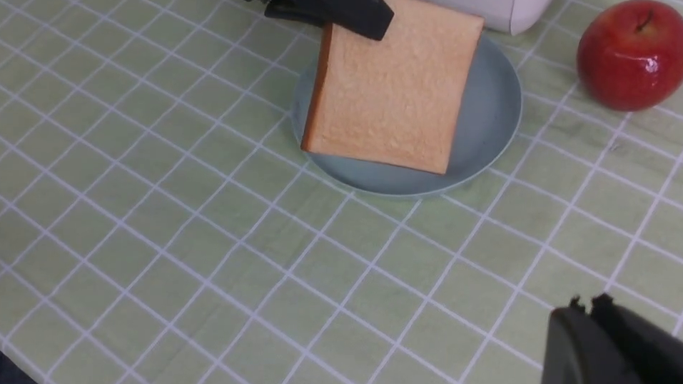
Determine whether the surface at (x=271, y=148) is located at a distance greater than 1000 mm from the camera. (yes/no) no
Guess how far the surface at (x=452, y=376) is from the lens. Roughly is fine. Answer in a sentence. The surface at (x=452, y=376) lies at roughly 428 mm from the camera.
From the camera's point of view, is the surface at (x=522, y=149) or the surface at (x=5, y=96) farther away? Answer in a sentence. In terms of distance to the camera, between the surface at (x=5, y=96) and the surface at (x=522, y=149) the larger belongs to the surface at (x=5, y=96).
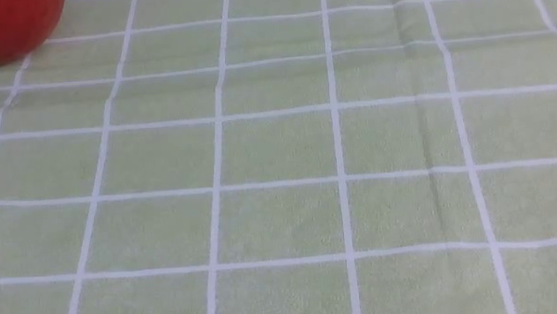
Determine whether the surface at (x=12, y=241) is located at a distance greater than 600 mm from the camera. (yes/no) no
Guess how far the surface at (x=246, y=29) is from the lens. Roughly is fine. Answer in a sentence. The surface at (x=246, y=29) lies at roughly 407 mm from the camera.
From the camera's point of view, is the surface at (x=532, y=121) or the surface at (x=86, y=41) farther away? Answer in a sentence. In terms of distance to the camera, between the surface at (x=86, y=41) and the surface at (x=532, y=121) the larger belongs to the surface at (x=86, y=41).
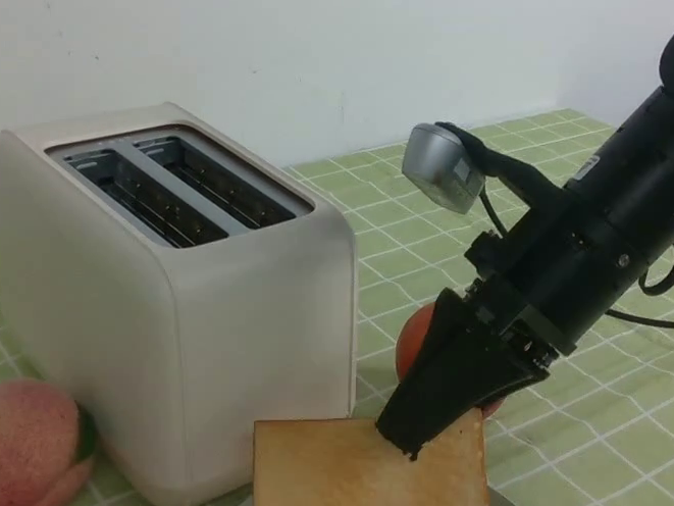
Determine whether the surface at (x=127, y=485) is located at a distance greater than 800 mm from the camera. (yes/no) no
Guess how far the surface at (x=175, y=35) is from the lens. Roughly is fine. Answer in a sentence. The surface at (x=175, y=35) lies at roughly 811 mm from the camera.
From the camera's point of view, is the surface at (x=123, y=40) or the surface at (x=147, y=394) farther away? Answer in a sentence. In terms of distance to the camera, between the surface at (x=147, y=394) and the surface at (x=123, y=40) the larger belongs to the surface at (x=123, y=40).
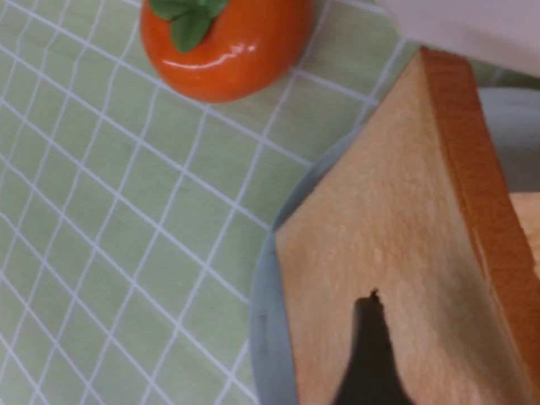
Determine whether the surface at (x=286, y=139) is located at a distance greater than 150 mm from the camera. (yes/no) yes
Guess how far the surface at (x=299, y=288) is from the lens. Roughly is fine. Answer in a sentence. The surface at (x=299, y=288) lies at roughly 213 mm from the camera.
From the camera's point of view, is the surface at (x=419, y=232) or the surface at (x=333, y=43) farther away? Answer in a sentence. In terms of distance to the camera, between the surface at (x=333, y=43) and the surface at (x=419, y=232) the larger belongs to the surface at (x=333, y=43).
